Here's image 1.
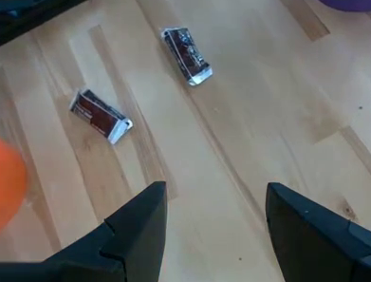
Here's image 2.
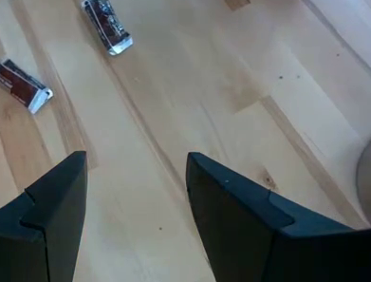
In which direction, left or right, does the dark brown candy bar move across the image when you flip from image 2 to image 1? right
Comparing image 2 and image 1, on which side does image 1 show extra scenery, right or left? left
